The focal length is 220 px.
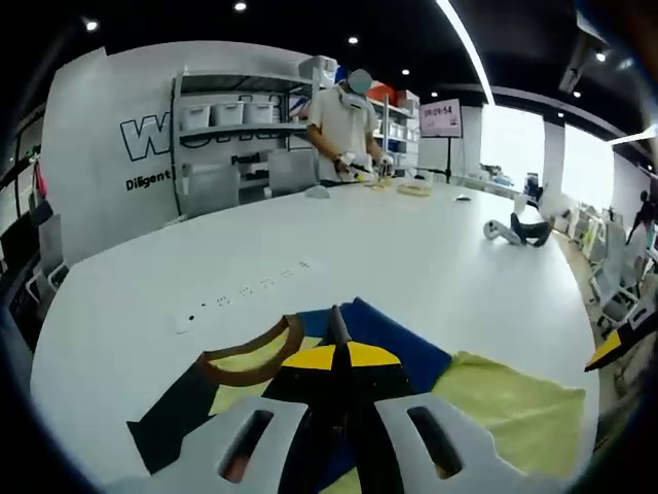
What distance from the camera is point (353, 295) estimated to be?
12.80 inches

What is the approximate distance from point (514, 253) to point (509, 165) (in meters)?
5.23

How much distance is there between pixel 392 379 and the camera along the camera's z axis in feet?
0.22

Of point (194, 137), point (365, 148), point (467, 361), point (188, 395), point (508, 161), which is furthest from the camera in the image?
point (508, 161)

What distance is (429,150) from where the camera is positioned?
4.43 meters

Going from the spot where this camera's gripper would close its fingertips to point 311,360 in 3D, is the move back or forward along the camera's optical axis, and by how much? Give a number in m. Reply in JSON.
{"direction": "back", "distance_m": 0.039}

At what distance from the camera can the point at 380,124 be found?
311.3 centimetres

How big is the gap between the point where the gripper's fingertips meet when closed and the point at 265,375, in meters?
0.12

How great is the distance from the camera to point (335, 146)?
4.035ft

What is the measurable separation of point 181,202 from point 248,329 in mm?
1715

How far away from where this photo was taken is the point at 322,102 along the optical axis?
1142mm

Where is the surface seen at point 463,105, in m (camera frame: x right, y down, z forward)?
(3.372, -3.692, 4.082)

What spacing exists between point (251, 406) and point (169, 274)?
0.45m

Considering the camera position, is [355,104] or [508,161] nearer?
[355,104]

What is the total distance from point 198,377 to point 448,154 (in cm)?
220.2

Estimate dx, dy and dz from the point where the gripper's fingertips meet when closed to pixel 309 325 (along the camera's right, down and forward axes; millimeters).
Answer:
(-28, 48, 135)

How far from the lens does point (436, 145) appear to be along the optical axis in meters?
4.27

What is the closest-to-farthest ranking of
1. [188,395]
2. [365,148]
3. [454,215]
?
[188,395] < [454,215] < [365,148]

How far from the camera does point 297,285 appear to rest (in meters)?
0.35

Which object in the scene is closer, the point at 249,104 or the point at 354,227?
the point at 354,227

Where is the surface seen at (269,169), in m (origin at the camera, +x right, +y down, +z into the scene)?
(-0.595, -0.712, 1.865)

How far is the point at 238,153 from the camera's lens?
223.2 cm

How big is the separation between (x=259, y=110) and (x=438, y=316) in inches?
85.37

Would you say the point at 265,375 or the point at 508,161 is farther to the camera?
the point at 508,161

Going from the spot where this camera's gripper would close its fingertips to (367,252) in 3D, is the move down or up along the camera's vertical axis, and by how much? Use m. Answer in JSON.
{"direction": "up", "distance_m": 0.038}

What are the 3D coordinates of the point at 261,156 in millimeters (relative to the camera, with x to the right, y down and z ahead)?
(-910, -1121, 2465)

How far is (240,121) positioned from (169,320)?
196.4 cm
